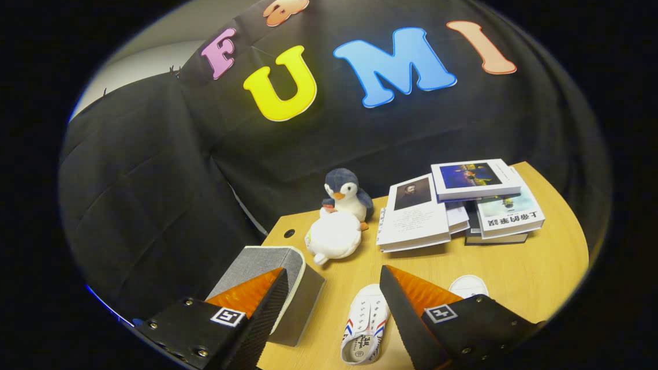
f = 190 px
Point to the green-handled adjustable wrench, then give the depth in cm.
no green-handled adjustable wrench in view
I want to know how far the plush penguin at pixel x=346, y=195 is from the camera. (in cm) Leave out the unit.
57.6
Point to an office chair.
no office chair visible
how far the surface at x=312, y=105 from the surface at x=371, y=114
(in cm) Leave out the unit.
22.7
